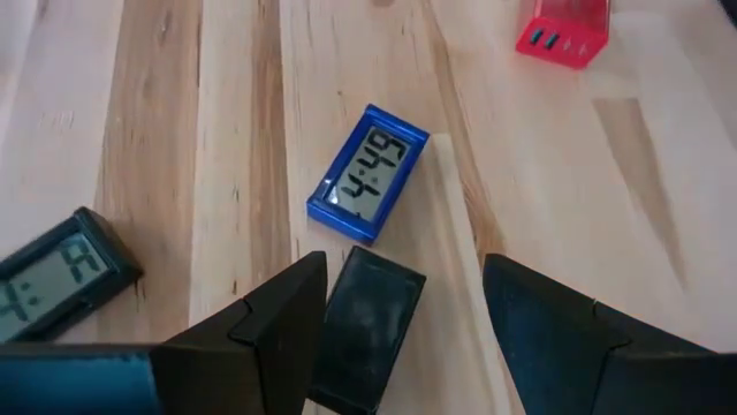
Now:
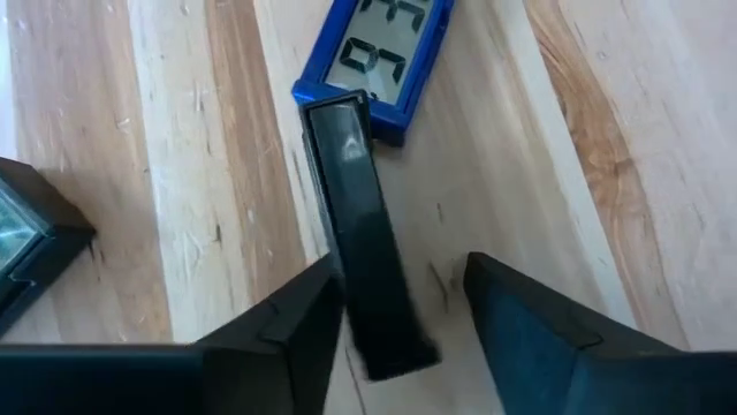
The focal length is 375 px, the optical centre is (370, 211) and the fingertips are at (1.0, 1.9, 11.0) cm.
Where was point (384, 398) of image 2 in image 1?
out of view
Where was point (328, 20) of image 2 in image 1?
[336, 160]
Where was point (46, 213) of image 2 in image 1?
[119, 255]
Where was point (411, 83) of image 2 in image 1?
[382, 209]
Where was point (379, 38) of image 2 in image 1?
[366, 177]
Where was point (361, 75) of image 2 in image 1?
[351, 198]
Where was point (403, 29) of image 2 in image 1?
[381, 174]
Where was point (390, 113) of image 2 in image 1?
[367, 228]
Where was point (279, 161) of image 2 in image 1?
[286, 244]
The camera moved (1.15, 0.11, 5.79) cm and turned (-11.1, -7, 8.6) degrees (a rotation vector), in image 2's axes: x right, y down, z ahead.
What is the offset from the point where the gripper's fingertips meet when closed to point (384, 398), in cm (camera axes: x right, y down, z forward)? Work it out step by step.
In image 1: out of view, so can't triangulate
Depth: about 10.6 cm
Right of the camera = (x - centre x) * depth / focal length = (384 - 370) * 10.6 / 375 = 0.4 cm
Down from the camera = (y - centre y) * depth / focal length = (398 - 211) * 10.6 / 375 = 5.3 cm
From the fingertips = (right, down, depth) - fingertips = (0.4, 5.3, 10.6) - (1.0, 1.9, 11.0) = (-0.6, 3.4, -0.4) cm
If I closed now, would that point be between the fingertips? no
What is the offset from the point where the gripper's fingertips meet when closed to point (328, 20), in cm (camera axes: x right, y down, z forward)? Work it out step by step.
In image 1: (336, 160)
Lens distortion: small
Corrected for the turn = (336, 160) rotated by (11.1, 7, -8.6) degrees = (368, 86)
Disparity in y = 86 - 20 = 66 px
Pixels from centre = 86 - 211 = -125 px
Depth = (focal length * move down - pixels from centre * move ahead) / disparity = (375 * 0.11 - (-125) * 5.79) / 66 = (41.25 - (-723.75)) / 66 = 765 / 66 = 11.6 cm
Right of the camera = (x - centre x) * depth / focal length = (328 - 370) * 11.6 / 375 = -1.3 cm
Down from the camera = (y - centre y) * depth / focal length = (20 - 211) * 11.6 / 375 = -5.9 cm
From the fingertips = (right, down, depth) - fingertips = (-1.3, -5.9, 11.6) - (1.0, 1.9, 11.0) = (-2.3, -7.8, 0.6) cm
If I closed now, would that point be between the fingertips? no
